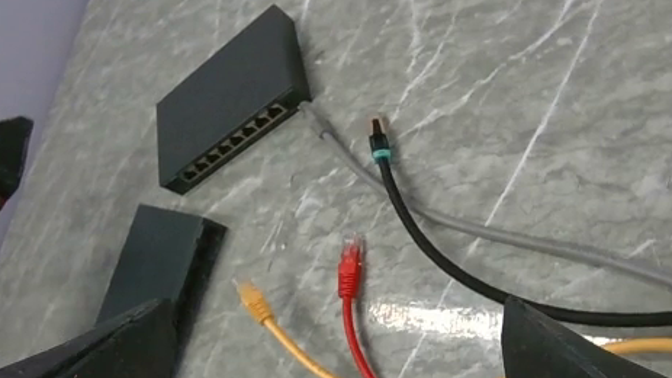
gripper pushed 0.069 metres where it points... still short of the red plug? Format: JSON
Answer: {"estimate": true}
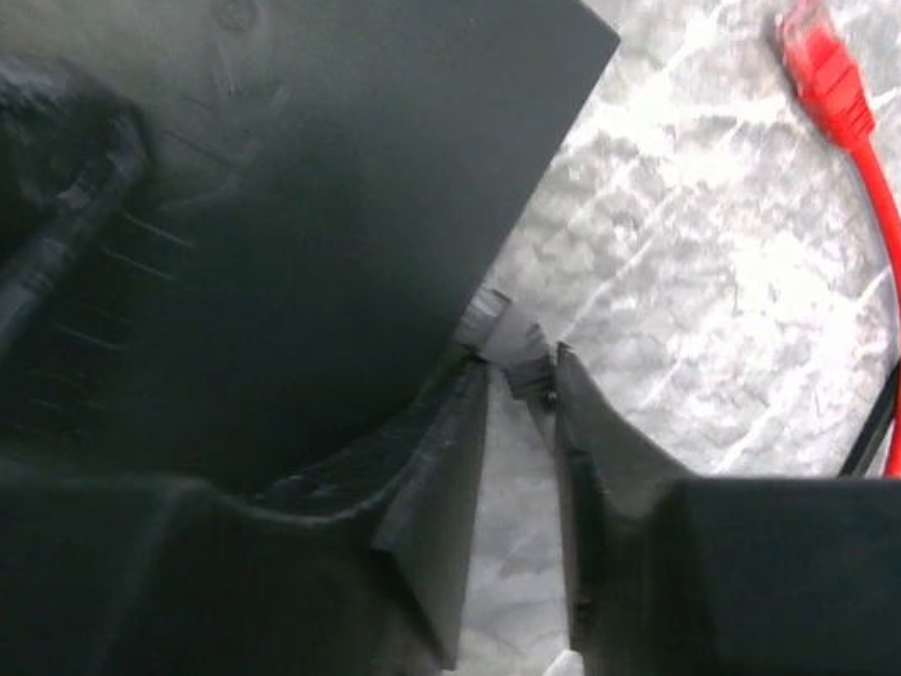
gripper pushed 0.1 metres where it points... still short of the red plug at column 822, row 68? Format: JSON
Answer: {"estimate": false}
